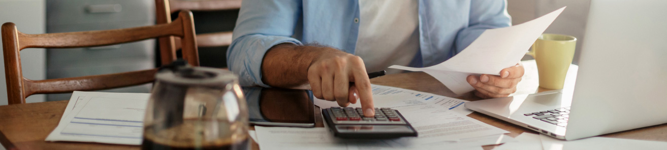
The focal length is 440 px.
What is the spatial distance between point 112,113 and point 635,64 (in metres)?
0.66

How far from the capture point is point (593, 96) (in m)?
0.52

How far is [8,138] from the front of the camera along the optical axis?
0.49m

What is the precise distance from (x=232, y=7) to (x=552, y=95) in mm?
1348

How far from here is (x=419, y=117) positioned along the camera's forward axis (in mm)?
629

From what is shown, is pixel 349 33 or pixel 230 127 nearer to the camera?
pixel 230 127

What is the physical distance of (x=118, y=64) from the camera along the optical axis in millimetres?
1832

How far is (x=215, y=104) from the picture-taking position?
0.34m

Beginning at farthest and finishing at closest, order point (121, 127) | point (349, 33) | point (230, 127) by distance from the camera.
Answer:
point (349, 33)
point (121, 127)
point (230, 127)

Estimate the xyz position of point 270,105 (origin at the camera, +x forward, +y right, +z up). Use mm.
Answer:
(634, -90, -44)

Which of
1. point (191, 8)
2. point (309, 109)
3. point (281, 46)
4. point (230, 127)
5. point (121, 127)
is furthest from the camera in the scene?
point (191, 8)

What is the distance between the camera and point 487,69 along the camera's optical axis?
0.73m

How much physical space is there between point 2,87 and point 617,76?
187 cm

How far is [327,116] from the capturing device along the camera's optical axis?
1.81 feet

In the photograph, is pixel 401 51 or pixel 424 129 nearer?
pixel 424 129

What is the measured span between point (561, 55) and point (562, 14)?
0.80m

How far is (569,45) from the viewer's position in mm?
834

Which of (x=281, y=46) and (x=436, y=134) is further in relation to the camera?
(x=281, y=46)

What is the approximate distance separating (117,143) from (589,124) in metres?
0.55

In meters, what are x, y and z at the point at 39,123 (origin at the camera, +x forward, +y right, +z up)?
(0.55, -0.36, -0.06)

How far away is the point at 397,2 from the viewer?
111 centimetres

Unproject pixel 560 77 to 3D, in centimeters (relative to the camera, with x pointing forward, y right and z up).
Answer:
(85, 43, -1)

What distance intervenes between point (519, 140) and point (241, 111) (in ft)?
1.16
